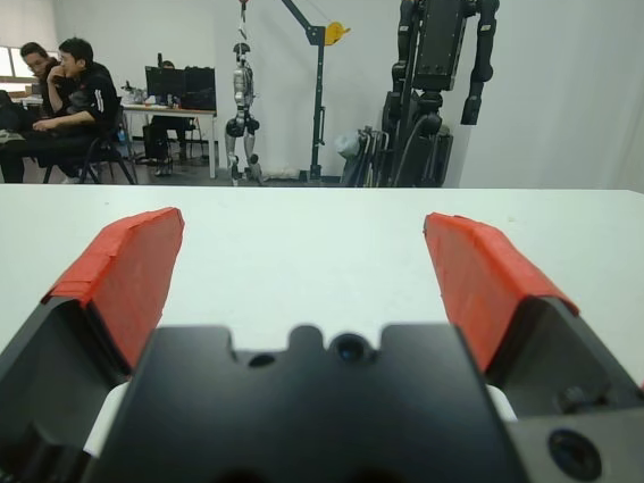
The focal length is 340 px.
Input: depth check: the spot at (284, 153) vs the spot at (481, 134), which is farther
Output: spot at (284, 153)
Input: Say the depth of the spot at (584, 66). I need it in metres.
Output: 2.33
Input: What's the as-the-crow-flies distance from the spot at (516, 22) to the spot at (282, 97)? I need it in metres.
Output: 1.89
